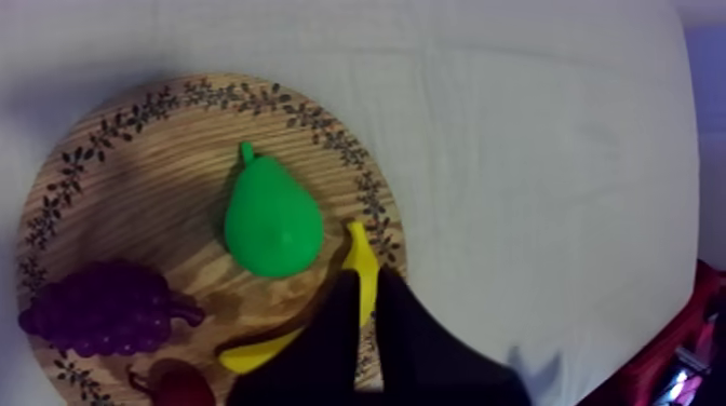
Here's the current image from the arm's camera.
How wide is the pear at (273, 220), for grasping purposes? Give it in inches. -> 2.7in
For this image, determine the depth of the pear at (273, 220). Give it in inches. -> 10.9in
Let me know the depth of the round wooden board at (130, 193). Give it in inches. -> 10.9in
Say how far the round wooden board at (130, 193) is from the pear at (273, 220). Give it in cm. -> 11.5cm
